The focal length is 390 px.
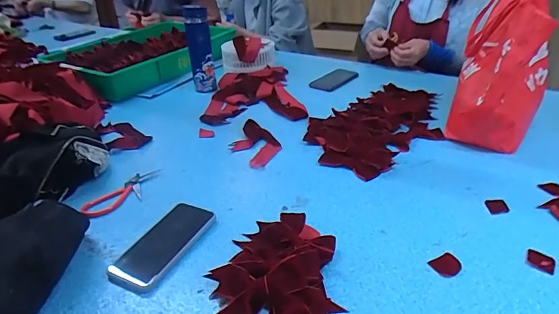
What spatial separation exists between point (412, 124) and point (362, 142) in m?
0.148

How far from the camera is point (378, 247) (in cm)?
56.8

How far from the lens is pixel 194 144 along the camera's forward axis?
2.802 ft

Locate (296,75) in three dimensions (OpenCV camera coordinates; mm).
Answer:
(49, -242, 1166)

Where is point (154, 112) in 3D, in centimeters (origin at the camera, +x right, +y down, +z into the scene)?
(-31.6, -11.3, 99.8)

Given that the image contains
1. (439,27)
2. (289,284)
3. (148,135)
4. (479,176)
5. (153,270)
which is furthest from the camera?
(439,27)

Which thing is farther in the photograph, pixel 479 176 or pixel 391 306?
pixel 479 176

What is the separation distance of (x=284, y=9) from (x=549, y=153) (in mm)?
1087

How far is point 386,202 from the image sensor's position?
0.652 m

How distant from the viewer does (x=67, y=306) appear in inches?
19.42

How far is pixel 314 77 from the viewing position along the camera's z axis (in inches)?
44.30

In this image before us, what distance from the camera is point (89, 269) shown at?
0.549 meters

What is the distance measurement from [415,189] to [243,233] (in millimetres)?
311

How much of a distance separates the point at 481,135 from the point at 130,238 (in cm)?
64.6

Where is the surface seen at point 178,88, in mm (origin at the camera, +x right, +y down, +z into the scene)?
(-283, -192, 1110)

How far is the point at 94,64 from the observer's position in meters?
1.130

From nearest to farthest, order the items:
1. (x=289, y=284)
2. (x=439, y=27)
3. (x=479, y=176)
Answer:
(x=289, y=284) → (x=479, y=176) → (x=439, y=27)

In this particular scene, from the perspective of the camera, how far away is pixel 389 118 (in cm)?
86.2

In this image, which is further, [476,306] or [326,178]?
[326,178]

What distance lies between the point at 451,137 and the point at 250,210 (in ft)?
1.484

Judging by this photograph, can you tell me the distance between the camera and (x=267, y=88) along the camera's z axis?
1068 mm

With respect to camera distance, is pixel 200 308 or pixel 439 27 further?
pixel 439 27

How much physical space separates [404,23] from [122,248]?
105.8 centimetres
